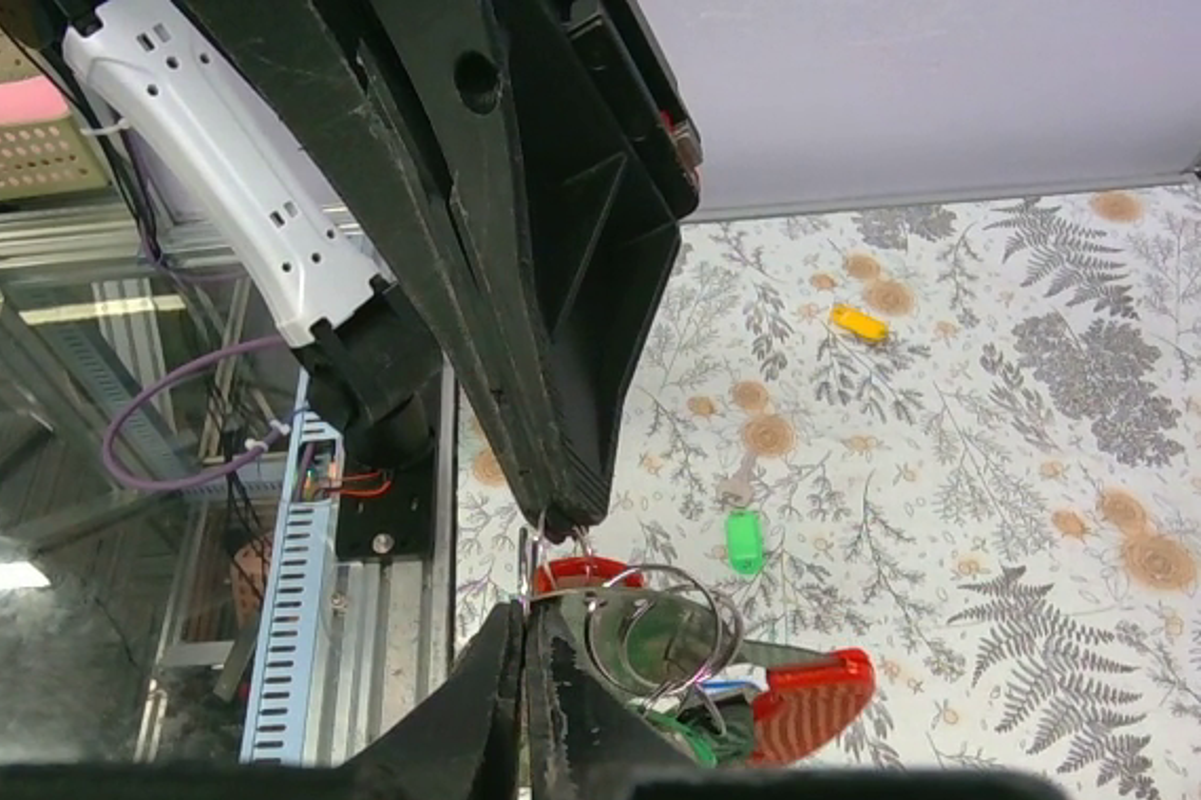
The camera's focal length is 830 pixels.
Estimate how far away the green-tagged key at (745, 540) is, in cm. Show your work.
Actual size ≈ 4.5 cm
Edges: (745, 511), (745, 573)
Size in pixels = 573 − 511 = 62 px
Distance = focal length × actual size / size in pixels = 830 × 4.5 / 62 = 60.2 cm
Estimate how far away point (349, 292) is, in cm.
49.6
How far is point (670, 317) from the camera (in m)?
0.688
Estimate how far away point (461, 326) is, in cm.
15.6
